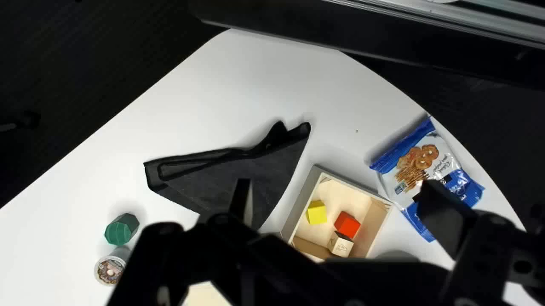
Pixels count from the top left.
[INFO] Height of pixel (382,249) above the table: 0.0 centimetres
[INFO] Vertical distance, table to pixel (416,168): 3.1 centimetres
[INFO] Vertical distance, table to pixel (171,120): 0.0 centimetres
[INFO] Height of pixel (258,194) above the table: 1.9 centimetres
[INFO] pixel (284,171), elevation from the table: 2.3 centimetres
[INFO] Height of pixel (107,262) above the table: 4.6 centimetres
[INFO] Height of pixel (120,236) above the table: 4.1 centimetres
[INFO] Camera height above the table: 51.7 centimetres
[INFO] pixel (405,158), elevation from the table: 2.4 centimetres
